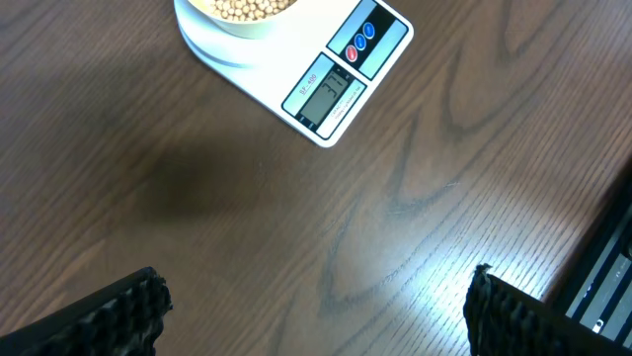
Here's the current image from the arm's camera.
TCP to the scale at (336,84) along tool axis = 24cm
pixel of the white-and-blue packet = white-and-blue packet not visible
